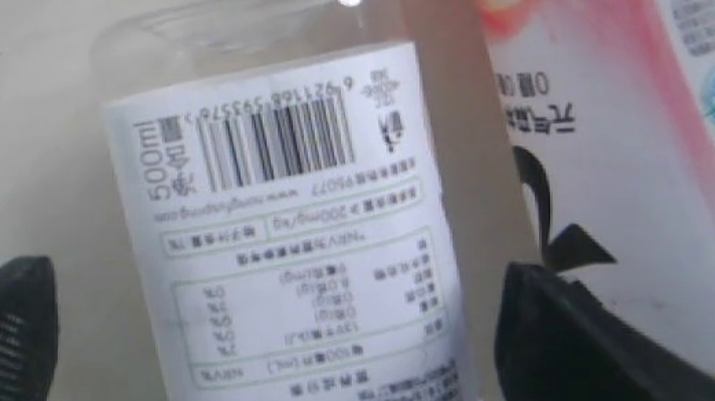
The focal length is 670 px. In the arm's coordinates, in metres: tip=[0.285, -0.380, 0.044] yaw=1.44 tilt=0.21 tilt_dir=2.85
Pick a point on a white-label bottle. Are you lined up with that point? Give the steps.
White-label bottle: pixel (310, 284)
Where the gripper would land: (288, 308)
Offset right in the picture ≈ 0.003 m
Offset up in the picture ≈ 0.005 m
Picture right, in the arm's axes = (cos(yaw), sin(yaw)) = (cos(1.44), sin(1.44)) = (0.130, 0.991)
Picture up, in the arm's axes = (-sin(yaw), cos(yaw)) = (-0.991, 0.130)
Move = offset right * picture right + offset up * picture up = 0.003 * (0.130, 0.991) + 0.005 * (-0.991, 0.130) = (-0.005, 0.004) m
Target = tip + move = (0.285, -0.380) + (-0.005, 0.004) = (0.280, -0.376) m
Length of the move = sqrt((-0.005)^2 + 0.004^2) = 0.006 m
Lined up (within 0.02 m)? 0.006 < 0.02, so yes
